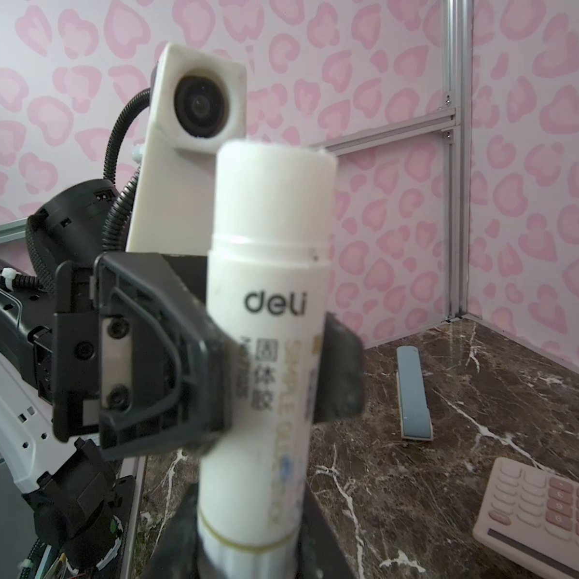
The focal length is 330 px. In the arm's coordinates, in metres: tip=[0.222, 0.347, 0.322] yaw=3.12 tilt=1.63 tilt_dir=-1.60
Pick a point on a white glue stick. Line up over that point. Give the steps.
White glue stick: at (274, 182)
Going straight down, the gripper lands at: (241, 476)
Error right in the picture ≈ 0.023 m
Error up in the picture ≈ -0.009 m, after correcting for the viewing angle (in raw pixels, the point is above the landing spot)
Picture right, in the arm's axes = (cos(yaw), sin(yaw)) = (cos(3.12), sin(3.12)) = (-1.000, 0.022)
Picture up, in the arm's axes = (-sin(yaw), cos(yaw)) = (-0.022, -1.000)
Move = error right · picture right + error up · picture up = 0.023 · (-1.000, 0.022) + (-0.009) · (-0.022, -1.000) = (-0.023, 0.010) m
Target = tip + move = (0.222, 0.347) + (-0.023, 0.010) = (0.199, 0.357) m
Distance to move = √((-0.023)² + 0.010²) = 0.025 m
Already lined up (within 0.02 m)? 0.025 ≥ 0.02, so no
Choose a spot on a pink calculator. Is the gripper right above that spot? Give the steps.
Pink calculator: at (571, 531)
Going straight down, the gripper lands at: (241, 476)
Error right in the picture ≈ 0.259 m
Error up in the picture ≈ 0.133 m, after correcting for the viewing angle (in raw pixels, the point is below the landing spot)
Picture right, in the arm's axes = (cos(yaw), sin(yaw)) = (cos(3.12), sin(3.12)) = (-1.000, 0.022)
Picture up, in the arm's axes = (-sin(yaw), cos(yaw)) = (-0.022, -1.000)
Move = error right · picture right + error up · picture up = 0.259 · (-1.000, 0.022) + 0.133 · (-0.022, -1.000) = (-0.262, -0.127) m
Target = tip + move = (0.222, 0.347) + (-0.262, -0.127) = (-0.040, 0.220) m
Distance to move = √((-0.262)² + (-0.127)²) = 0.291 m
Lined up (within 0.02 m)? 0.291 ≥ 0.02, so no
